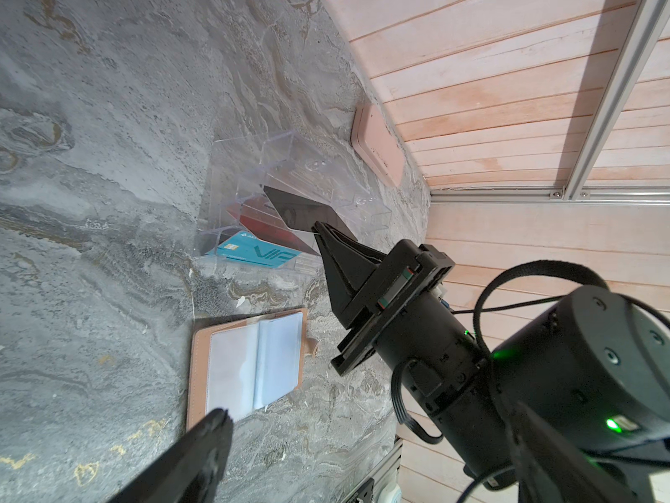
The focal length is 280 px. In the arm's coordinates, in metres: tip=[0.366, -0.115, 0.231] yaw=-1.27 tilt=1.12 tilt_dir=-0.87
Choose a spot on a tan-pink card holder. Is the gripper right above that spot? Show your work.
Tan-pink card holder: at (248, 361)
Going straight down, the gripper lands at: (94, 319)
Offset right in the image ~ 0.116 m
Offset up in the image ~ -0.076 m
Image right, in the arm's axes = (cos(yaw), sin(yaw)) = (cos(-1.27), sin(-1.27)) = (0.296, -0.955)
Image up, in the arm's axes = (-sin(yaw), cos(yaw)) = (0.955, 0.296)
Move = offset right * image right + offset up * image up = 0.116 * (0.296, -0.955) + (-0.076) * (0.955, 0.296) = (-0.038, -0.133) m
New position = tip + move = (0.366, -0.115) + (-0.038, -0.133) = (0.328, -0.248) m
Length of the move = sqrt((-0.038)**2 + (-0.133)**2) = 0.138 m
Lined up (within 0.02 m)? 0.138 >= 0.02, so no
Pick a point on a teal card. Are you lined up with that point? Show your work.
Teal card: at (257, 252)
Going straight down, the gripper lands at: (94, 319)
Offset right in the image ~ 0.118 m
Offset up in the image ~ 0.033 m
Image right, in the arm's axes = (cos(yaw), sin(yaw)) = (cos(-1.27), sin(-1.27)) = (0.296, -0.955)
Image up, in the arm's axes = (-sin(yaw), cos(yaw)) = (0.955, 0.296)
Move = offset right * image right + offset up * image up = 0.118 * (0.296, -0.955) + 0.033 * (0.955, 0.296) = (0.066, -0.103) m
New position = tip + move = (0.366, -0.115) + (0.066, -0.103) = (0.432, -0.218) m
Length of the move = sqrt(0.066**2 + (-0.103)**2) = 0.122 m
Lined up (within 0.02 m)? 0.122 >= 0.02, so no
